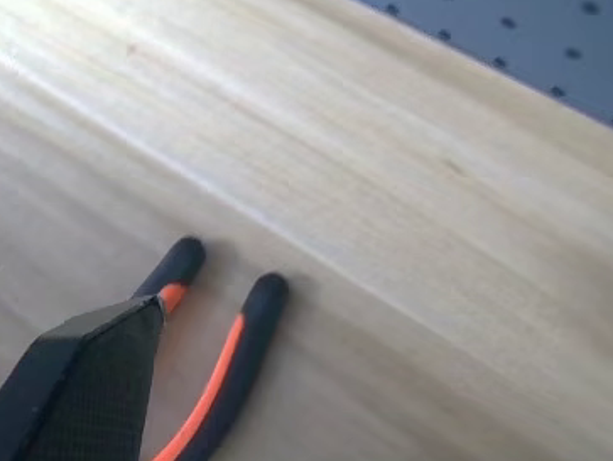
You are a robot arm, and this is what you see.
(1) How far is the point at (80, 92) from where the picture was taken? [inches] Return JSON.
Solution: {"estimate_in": 11.1}
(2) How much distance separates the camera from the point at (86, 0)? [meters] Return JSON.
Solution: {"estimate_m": 0.295}
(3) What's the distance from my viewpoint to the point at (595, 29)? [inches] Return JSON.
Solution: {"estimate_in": 8.3}
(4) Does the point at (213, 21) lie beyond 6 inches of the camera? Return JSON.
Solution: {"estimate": true}
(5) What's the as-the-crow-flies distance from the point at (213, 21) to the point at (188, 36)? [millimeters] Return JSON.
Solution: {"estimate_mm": 12}
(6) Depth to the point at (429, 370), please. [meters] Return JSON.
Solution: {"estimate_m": 0.227}
